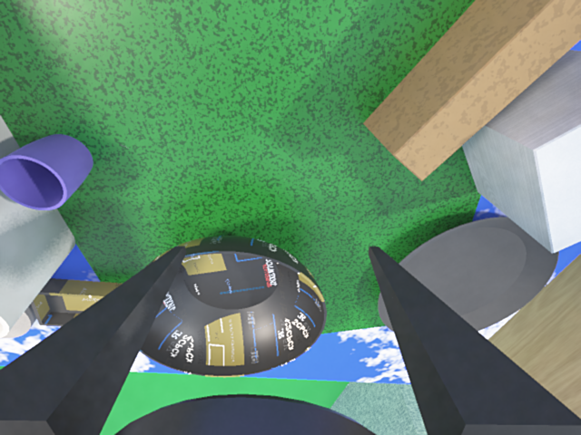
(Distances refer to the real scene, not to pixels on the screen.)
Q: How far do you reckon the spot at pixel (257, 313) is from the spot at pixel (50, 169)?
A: 217 mm
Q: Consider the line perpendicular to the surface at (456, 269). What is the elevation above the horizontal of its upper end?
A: 90 degrees
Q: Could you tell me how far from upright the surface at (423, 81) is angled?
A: 0 degrees
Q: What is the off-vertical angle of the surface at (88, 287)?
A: 0 degrees
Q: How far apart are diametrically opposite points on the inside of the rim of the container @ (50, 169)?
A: 34 mm
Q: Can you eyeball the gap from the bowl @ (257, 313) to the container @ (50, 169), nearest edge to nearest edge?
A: 65 mm
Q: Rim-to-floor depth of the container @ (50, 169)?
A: 40 mm
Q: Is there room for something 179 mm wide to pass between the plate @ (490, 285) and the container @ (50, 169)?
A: yes
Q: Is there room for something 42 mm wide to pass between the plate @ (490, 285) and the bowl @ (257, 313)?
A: yes
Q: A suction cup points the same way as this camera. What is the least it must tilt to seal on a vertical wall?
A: 54 degrees
